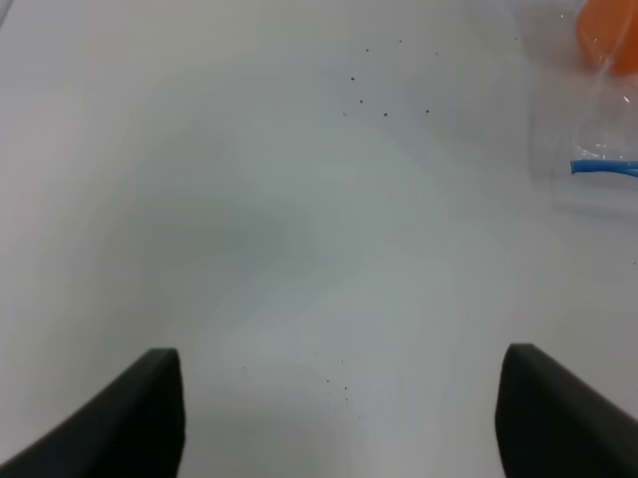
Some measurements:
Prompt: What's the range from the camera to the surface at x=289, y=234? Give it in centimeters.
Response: It's about 38.0 centimeters away.

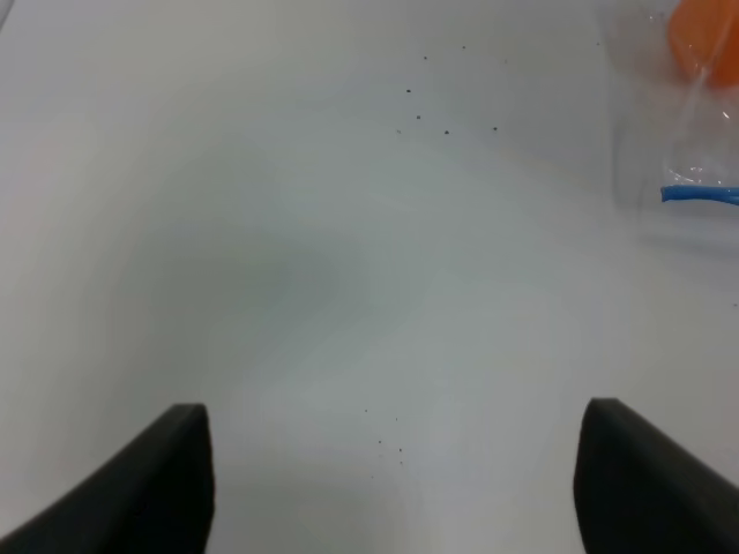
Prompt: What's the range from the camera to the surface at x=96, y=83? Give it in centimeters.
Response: It's about 45.6 centimeters away.

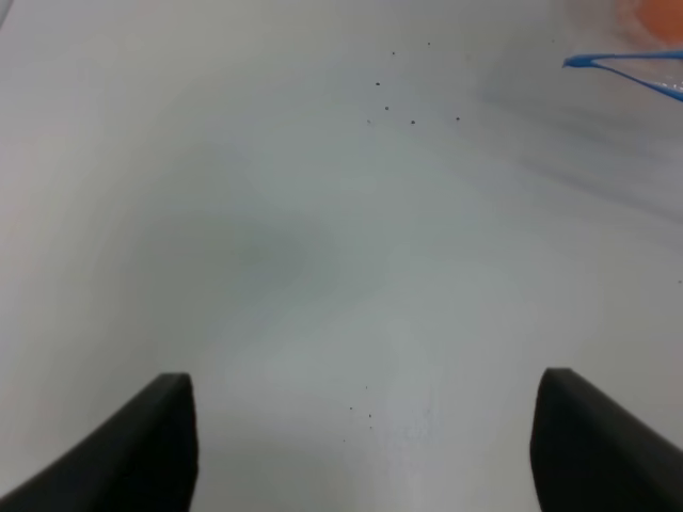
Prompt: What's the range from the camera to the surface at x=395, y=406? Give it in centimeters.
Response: It's about 33.1 centimeters away.

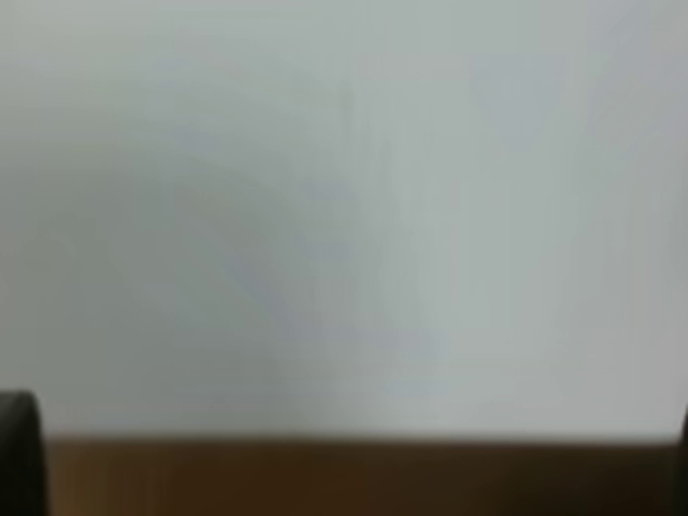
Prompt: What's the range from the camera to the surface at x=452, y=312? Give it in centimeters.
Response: It's about 27.3 centimeters away.

